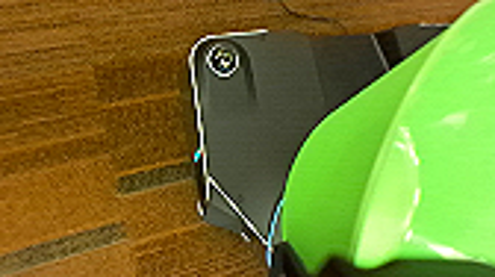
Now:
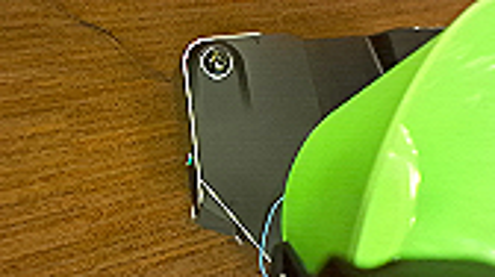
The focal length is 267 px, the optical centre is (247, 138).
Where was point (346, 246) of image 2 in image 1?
on the gripper
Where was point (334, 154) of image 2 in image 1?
moved
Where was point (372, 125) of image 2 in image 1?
on the gripper
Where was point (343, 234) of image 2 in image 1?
on the gripper
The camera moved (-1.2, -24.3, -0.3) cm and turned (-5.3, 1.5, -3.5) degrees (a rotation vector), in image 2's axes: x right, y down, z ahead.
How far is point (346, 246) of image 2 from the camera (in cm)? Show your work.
Match in image 1: it moves with the camera, so can't triangulate
Estimated depth ≈ 10.2 cm
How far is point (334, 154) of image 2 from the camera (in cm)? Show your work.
Match in image 1: it moved, so can't triangulate
Estimated depth ≈ 12.4 cm
